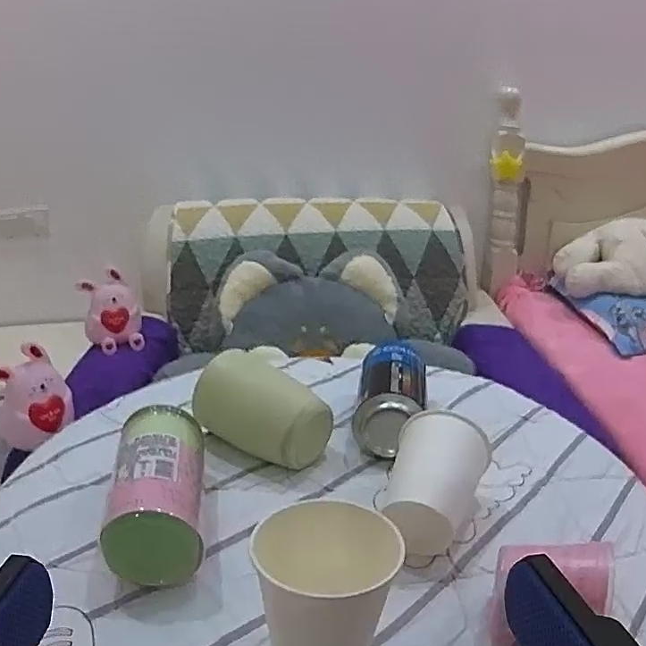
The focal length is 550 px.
Splitting the image with a vertical line between the blue can at x=389, y=394 and the pale green tumbler at x=263, y=415, is the blue can at x=389, y=394 in the right or left part?
right

Which sits closer to the frame's right border: the pale green tumbler at x=263, y=415 or the blue can at x=389, y=394?
the blue can

